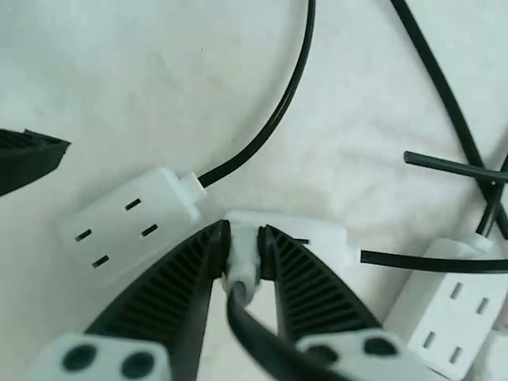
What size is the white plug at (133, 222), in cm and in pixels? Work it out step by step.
True span ~ 5.4 cm
Endpoints: (75, 257), (199, 183)
Span in pixels = sqrt((199 - 75)**2 + (257 - 183)**2) = 144 px
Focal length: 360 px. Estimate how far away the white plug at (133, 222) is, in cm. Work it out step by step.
Depth = focal length * true span / span in pixels = 360 * 5.4 / 144 = 13.5 cm
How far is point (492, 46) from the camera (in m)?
0.16
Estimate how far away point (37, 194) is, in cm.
15.4
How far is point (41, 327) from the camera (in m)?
0.15
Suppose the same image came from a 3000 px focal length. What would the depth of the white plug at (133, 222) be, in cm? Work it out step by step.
Depth = focal length * true span / span in pixels = 3000 * 5.4 / 144 = 112.5 cm
